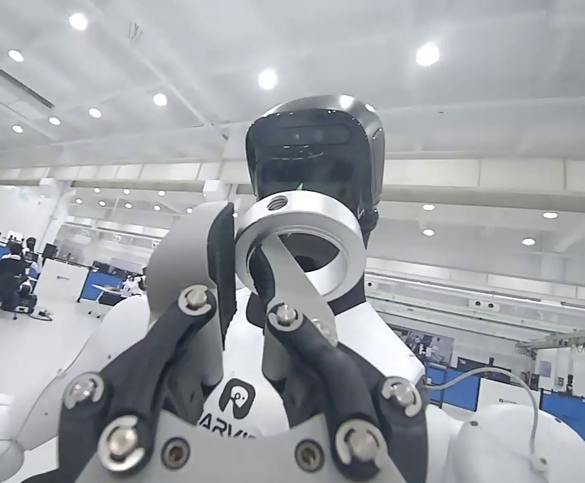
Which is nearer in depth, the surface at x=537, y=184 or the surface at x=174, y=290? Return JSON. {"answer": "surface at x=174, y=290"}
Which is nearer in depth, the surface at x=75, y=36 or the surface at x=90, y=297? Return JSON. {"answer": "surface at x=75, y=36"}
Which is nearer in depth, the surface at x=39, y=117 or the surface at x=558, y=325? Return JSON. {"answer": "surface at x=39, y=117"}
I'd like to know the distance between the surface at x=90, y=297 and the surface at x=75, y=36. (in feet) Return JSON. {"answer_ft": 16.2}
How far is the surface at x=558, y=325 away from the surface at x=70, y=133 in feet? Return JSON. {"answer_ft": 36.9}
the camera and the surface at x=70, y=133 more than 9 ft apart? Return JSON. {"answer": true}
